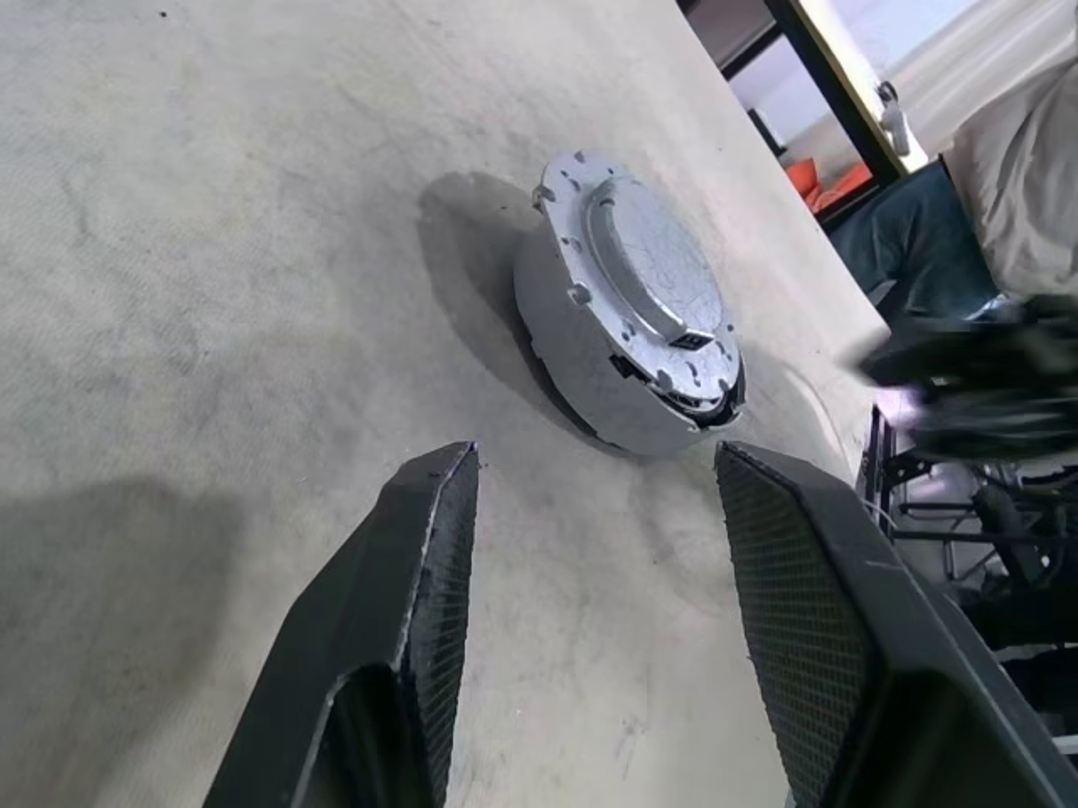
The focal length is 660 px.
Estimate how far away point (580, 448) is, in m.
0.181
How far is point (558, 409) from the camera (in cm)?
18.2
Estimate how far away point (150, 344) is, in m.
0.109
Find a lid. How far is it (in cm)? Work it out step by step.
Pixel: (649, 271)
Endpoints: (558, 157), (715, 405)
Apparent size = √((715 - 558)² + (405 - 157)²) = 294 px
Real size ≈ 9.1 cm
Depth = focal length · real size / apparent size = 660 · 9.1 / 294 = 20.4 cm
